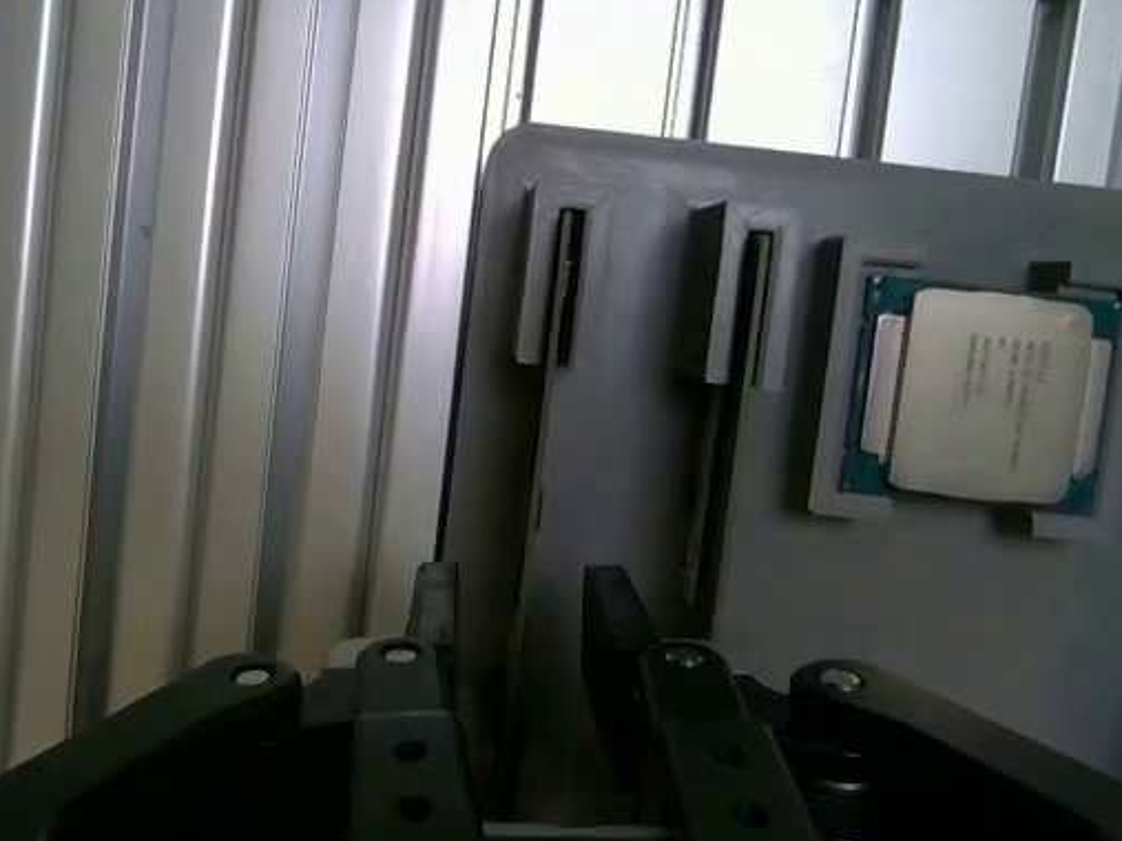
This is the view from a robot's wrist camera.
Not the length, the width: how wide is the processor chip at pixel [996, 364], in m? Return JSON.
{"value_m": 0.038}
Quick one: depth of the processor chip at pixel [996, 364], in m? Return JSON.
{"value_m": 0.174}
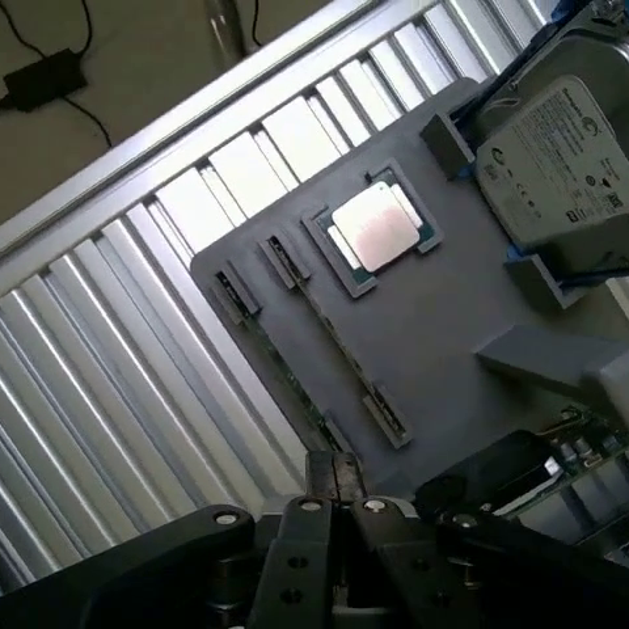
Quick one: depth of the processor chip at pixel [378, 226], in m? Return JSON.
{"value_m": 0.297}
